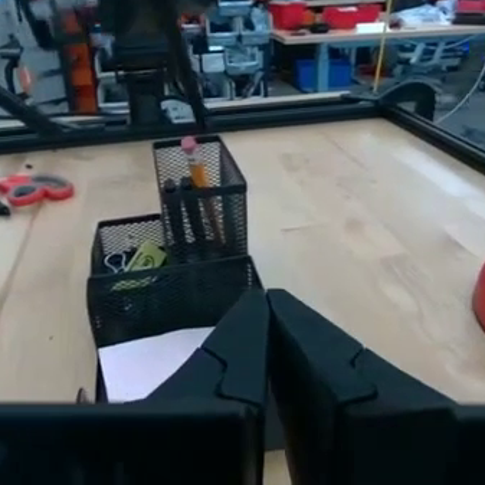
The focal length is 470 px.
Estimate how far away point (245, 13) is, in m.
1.95
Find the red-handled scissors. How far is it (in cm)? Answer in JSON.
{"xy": [25, 189], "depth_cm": 51.4}
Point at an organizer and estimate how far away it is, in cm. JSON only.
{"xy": [205, 212], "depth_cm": 27.8}
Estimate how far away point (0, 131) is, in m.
0.67
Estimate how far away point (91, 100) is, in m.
2.24
